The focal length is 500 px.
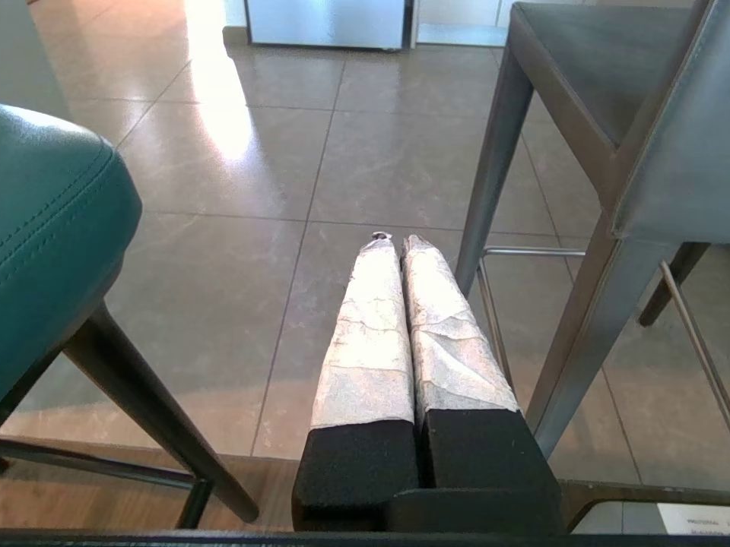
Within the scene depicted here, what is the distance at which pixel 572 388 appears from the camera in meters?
0.496

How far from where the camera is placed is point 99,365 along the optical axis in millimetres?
350

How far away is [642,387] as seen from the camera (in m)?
0.855

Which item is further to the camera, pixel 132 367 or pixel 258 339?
pixel 258 339

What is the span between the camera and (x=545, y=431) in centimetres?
55.8

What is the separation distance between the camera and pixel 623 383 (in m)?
0.859

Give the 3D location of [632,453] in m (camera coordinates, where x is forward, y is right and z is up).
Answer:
(0.769, 0.418, -0.282)

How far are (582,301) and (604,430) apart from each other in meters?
0.476

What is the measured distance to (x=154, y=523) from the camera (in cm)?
68.4

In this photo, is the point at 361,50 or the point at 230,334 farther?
the point at 361,50

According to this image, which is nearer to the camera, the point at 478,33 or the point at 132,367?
the point at 132,367

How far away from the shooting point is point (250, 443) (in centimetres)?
76.8

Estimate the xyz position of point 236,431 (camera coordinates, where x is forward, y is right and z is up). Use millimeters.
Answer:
(781, -205, -253)

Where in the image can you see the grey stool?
(719, 128)

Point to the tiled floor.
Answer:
[233,174]

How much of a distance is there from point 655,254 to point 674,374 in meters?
0.633

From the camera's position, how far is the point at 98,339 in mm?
332

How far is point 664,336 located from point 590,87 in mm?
684

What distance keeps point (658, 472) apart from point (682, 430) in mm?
99
